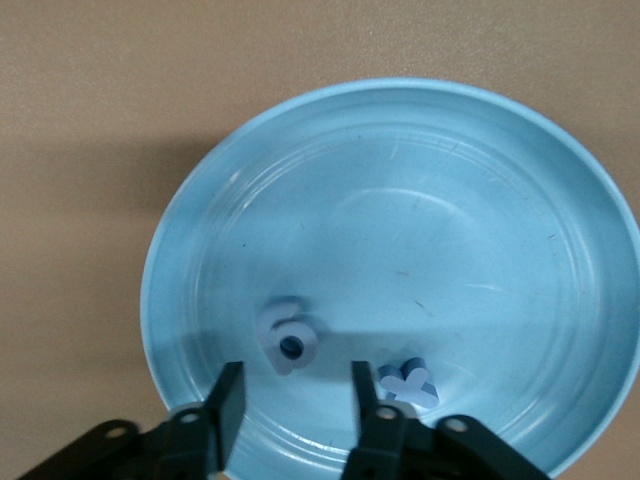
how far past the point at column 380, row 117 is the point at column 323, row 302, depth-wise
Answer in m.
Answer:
0.032
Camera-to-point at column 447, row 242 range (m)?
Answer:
0.163
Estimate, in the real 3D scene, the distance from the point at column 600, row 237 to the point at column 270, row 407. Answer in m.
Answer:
0.161
